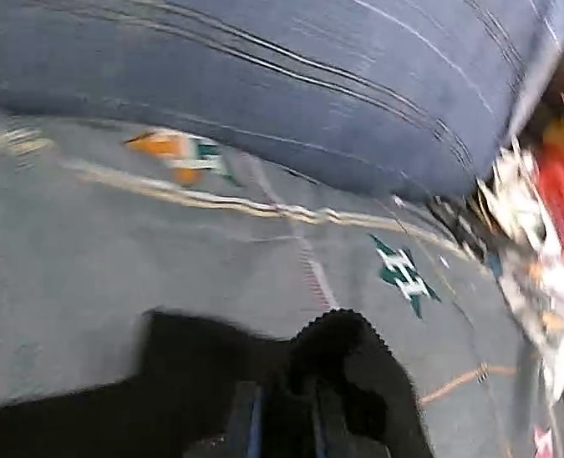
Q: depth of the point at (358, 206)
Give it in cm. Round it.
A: 60 centimetres from the camera.
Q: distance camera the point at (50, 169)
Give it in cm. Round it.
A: It's 30 centimetres away.
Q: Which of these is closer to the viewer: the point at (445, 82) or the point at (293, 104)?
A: It looks like the point at (293, 104) is nearer.
